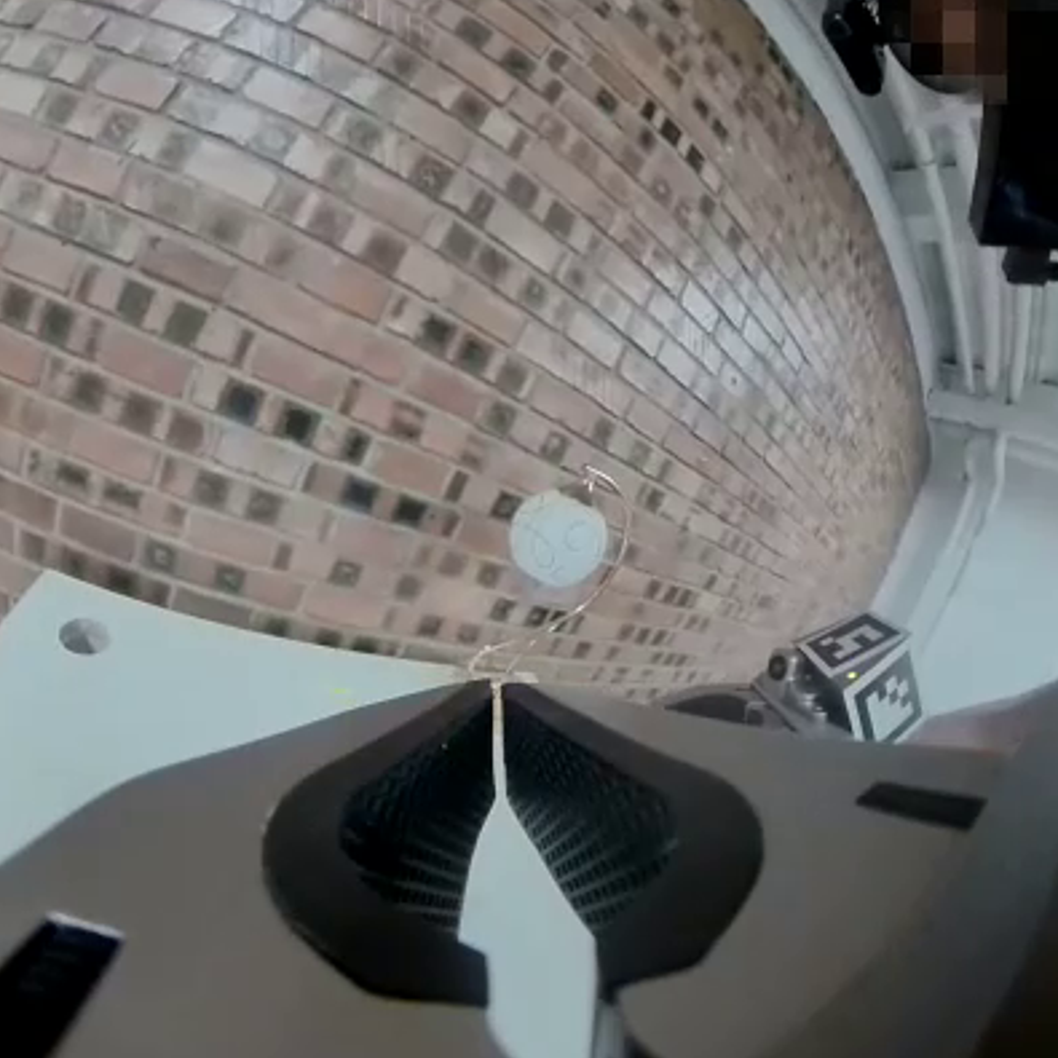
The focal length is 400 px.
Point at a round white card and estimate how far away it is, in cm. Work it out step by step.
Pixel: (555, 534)
Edge pixels: (512, 520), (602, 561)
Span in the image = √((602 − 512)² + (561 − 520)²) = 99 px
Real span ≈ 13.8 cm
Depth = focal length × real span / span in the image = 400 × 13.8 / 99 = 55.8 cm
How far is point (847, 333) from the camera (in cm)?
97.9
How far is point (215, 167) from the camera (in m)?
0.349
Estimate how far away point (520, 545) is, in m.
0.532
